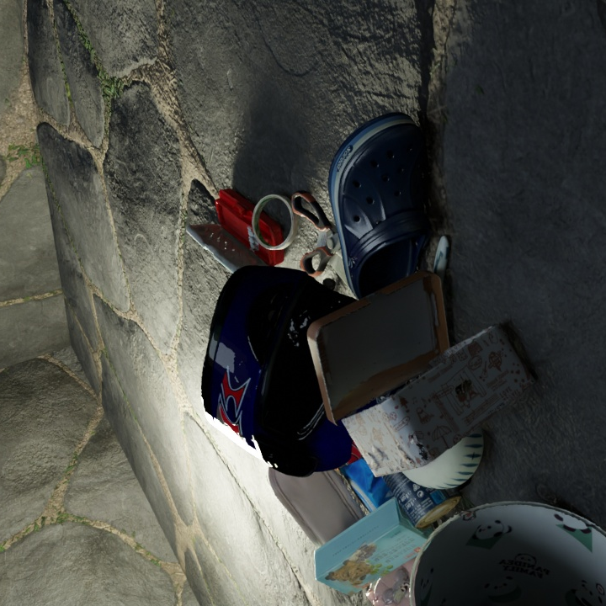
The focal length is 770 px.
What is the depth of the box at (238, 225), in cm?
130.6
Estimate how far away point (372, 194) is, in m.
0.84
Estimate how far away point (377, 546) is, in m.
1.08
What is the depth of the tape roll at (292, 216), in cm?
119.9
